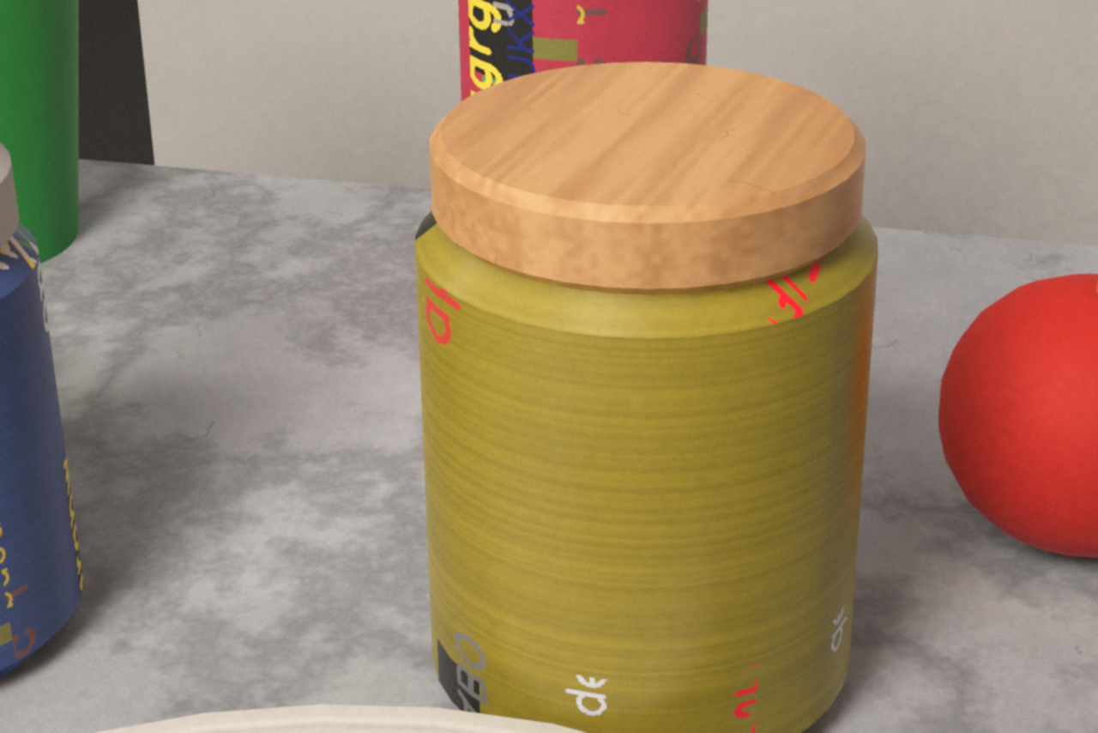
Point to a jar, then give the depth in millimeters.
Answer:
(645, 397), 317 millimeters

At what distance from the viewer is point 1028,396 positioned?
396 mm

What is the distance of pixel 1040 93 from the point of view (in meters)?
0.88

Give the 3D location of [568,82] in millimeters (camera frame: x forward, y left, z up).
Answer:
(359, -3, 51)

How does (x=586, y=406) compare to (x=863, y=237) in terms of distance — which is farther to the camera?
(x=863, y=237)

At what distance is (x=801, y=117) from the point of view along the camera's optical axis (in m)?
0.34

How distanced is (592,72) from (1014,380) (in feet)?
0.35

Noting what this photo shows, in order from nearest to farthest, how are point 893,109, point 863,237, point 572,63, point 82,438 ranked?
point 863,237, point 82,438, point 572,63, point 893,109

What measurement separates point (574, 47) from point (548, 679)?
0.21m

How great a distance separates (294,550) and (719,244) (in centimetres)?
15.4

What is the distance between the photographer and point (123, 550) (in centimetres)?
42.8

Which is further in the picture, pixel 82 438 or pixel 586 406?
pixel 82 438

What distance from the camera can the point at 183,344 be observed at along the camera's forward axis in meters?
0.52

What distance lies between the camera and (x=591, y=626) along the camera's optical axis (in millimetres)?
338

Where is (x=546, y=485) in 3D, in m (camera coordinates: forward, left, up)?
(0.329, 0.000, -0.019)

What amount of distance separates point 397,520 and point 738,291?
145mm

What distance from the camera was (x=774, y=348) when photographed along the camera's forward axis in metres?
0.32

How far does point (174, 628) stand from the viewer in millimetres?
402
